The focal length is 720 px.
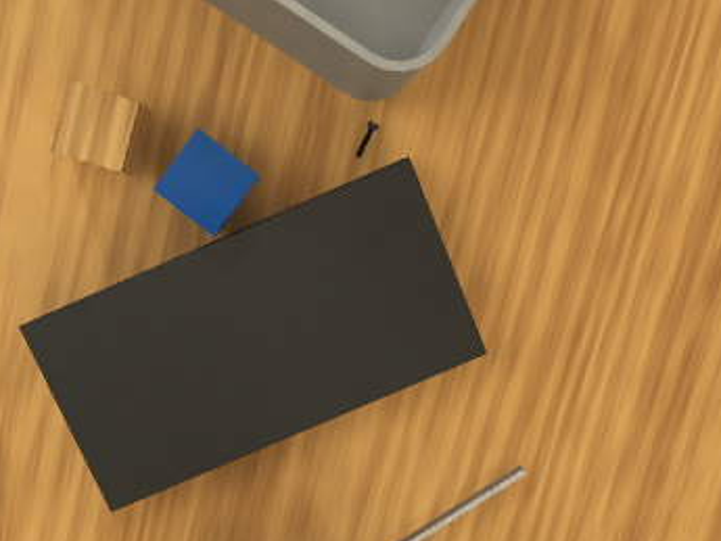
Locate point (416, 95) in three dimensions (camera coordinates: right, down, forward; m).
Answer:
(0.026, -0.086, 0.364)

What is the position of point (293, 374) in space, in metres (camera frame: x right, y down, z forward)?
(-0.033, 0.050, 0.342)

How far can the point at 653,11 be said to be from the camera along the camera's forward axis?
376mm

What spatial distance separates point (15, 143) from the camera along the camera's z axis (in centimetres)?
34.1

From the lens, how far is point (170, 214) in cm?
35.4

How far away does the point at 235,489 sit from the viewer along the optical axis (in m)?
0.370

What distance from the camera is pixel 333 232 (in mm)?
339

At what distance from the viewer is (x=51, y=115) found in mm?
342

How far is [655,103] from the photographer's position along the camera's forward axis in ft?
1.247

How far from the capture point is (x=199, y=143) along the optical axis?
1.048ft
